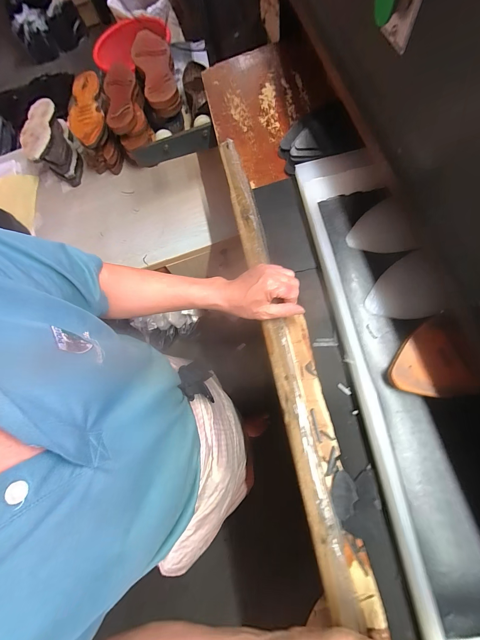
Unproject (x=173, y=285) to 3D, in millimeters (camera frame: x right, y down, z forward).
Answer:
(-104, -54, 410)

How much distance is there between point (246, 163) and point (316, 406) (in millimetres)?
494

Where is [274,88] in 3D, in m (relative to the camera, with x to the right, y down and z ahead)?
(0.078, -0.518, 0.587)

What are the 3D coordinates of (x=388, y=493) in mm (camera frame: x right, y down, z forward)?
(184, 215, 325)

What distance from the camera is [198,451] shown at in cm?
37.9

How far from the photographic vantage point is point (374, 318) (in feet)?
1.241

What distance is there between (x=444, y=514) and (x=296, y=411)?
0.196 m

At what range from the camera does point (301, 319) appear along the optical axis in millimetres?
440

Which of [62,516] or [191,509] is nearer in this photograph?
[62,516]

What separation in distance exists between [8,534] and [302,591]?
0.621 metres

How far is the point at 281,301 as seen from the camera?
1.341 ft

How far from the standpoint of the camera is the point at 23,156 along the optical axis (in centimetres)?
93.2

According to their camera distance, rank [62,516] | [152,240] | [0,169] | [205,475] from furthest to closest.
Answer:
[0,169], [152,240], [205,475], [62,516]

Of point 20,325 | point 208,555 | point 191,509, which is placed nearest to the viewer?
point 20,325

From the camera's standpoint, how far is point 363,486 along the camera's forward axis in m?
0.359

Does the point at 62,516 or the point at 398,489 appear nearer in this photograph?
the point at 62,516

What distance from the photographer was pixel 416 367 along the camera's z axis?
0.331 metres

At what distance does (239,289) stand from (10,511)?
325mm

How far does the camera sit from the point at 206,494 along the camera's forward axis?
0.415 meters

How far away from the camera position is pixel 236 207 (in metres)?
0.499

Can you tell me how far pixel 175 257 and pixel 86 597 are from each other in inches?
27.06

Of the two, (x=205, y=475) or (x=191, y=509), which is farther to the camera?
(x=205, y=475)

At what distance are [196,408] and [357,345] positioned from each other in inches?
10.70
